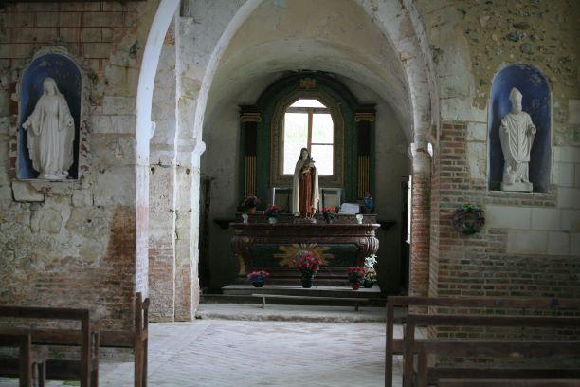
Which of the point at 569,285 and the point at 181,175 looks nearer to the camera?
the point at 569,285

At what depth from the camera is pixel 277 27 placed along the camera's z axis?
15.2m

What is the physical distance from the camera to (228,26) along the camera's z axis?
12984mm

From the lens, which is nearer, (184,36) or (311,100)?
(184,36)

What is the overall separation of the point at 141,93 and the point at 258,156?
10649 mm

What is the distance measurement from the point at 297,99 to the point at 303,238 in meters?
4.43

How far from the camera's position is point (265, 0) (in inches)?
557

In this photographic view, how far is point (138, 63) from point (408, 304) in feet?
13.7

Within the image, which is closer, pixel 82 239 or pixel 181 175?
pixel 82 239

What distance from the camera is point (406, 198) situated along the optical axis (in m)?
19.6

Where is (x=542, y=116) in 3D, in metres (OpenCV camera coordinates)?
(2.92, -0.89, 9.42)

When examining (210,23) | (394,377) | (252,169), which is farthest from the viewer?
(252,169)

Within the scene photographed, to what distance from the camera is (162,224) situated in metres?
13.0

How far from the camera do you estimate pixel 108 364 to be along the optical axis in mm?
9375

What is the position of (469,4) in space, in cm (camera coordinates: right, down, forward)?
(205, -216, 930)

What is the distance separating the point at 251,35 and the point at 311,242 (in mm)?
4679

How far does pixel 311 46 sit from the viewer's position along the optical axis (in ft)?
54.7

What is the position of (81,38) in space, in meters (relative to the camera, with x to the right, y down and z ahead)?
(-2.42, -1.79, 9.44)

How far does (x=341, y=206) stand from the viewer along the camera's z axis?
18.5 meters

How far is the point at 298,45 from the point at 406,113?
2.86m

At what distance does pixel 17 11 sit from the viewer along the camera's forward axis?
31.2 ft

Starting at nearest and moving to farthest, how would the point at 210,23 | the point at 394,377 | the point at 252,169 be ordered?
the point at 394,377
the point at 210,23
the point at 252,169

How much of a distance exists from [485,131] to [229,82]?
975cm
